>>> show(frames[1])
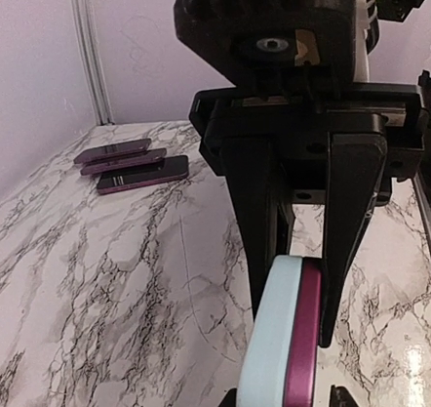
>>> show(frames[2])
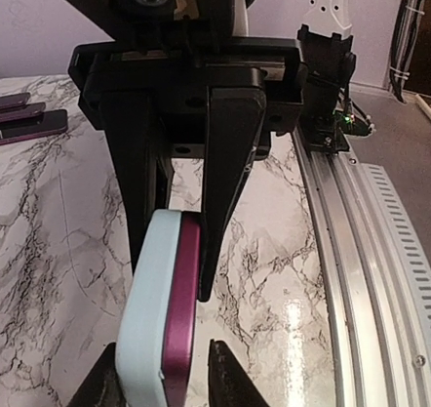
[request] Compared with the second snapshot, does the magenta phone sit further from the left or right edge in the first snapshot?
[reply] left
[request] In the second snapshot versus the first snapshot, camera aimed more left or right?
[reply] right
